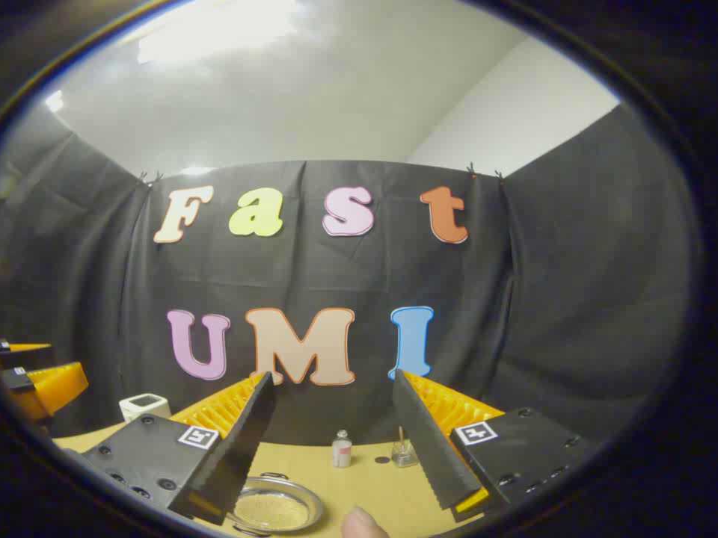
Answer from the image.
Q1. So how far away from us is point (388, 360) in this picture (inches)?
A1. 30.5 inches.

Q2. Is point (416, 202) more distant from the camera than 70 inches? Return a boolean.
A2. False

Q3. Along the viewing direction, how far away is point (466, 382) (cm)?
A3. 78.0 centimeters.

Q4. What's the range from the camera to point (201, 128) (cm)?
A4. 148.4 centimeters.

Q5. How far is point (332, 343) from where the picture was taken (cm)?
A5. 76.3 centimeters.

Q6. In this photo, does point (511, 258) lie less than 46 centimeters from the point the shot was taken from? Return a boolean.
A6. False

